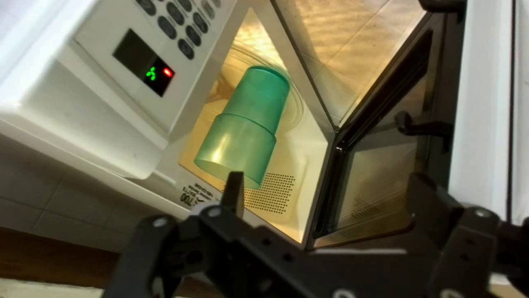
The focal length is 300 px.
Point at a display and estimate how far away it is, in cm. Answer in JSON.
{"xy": [145, 62], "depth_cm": 17.3}
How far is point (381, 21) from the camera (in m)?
0.34
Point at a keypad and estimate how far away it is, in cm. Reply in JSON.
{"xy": [166, 28], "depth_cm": 18.5}
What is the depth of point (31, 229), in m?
0.45
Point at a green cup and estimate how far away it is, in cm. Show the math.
Pixel: (251, 124)
Edges: (220, 113), (275, 136)
Size in the image = sqrt((275 - 220)**2 + (136 - 113)**2) = 60 px
Physical size ~ 7.1 cm
Depth = focal length * physical size / size in the image = 300 * 7.1 / 60 = 35.5 cm
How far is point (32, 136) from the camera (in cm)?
15.8
